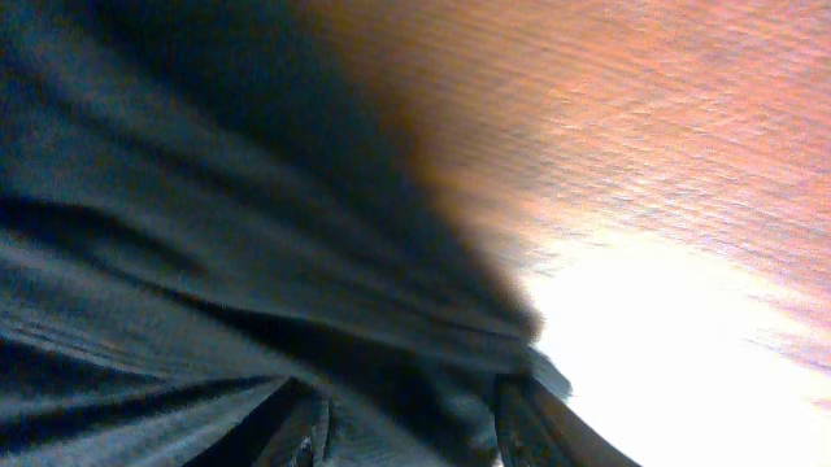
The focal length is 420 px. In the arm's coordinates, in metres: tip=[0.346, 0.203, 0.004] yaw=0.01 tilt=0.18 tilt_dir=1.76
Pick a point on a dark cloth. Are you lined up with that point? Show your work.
Dark cloth: at (257, 322)
Where the gripper would land: (412, 357)
Offset right in the picture ≈ -0.040 m
Offset up in the picture ≈ 0.008 m
Picture right, in the arm's axes = (cos(yaw), sin(yaw)) = (cos(0.01), sin(0.01)) = (1.000, 0.010)
Picture up, in the arm's axes = (-sin(yaw), cos(yaw)) = (-0.010, 1.000)
Move = offset right × picture right + offset up × picture up = -0.040 × (1.000, 0.010) + 0.008 × (-0.010, 1.000) = (-0.040, 0.008) m
Goal = tip + move = (0.346, 0.203) + (-0.040, 0.008) = (0.306, 0.211) m
Distance to move = √((-0.040)² + 0.008²) = 0.041 m
Lined up (within 0.02 m)? 0.041 ≥ 0.02, so no
